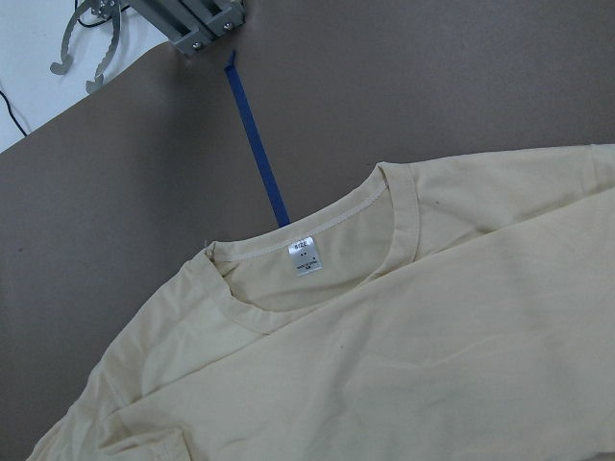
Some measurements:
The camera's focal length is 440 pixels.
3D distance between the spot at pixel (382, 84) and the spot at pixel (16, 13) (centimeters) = 64.2
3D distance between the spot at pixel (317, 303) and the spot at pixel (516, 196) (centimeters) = 15.7
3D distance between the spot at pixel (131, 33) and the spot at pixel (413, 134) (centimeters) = 44.8
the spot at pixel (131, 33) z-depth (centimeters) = 58.6
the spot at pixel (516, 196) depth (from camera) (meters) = 0.293
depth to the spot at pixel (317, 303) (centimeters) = 33.4
